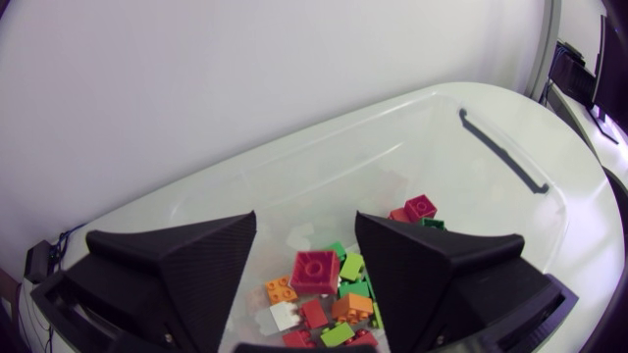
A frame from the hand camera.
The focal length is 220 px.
(1) Checking: how far is pixel (x=367, y=247) from my camera right now?
Solution: 8.7 cm
(2) does pixel (x=236, y=69) exceed 20 cm in distance from the camera
Reply YES or NO.
Solution: YES
(3) Guess how far pixel (x=214, y=84) is from the lens.
Solution: 33.9 cm
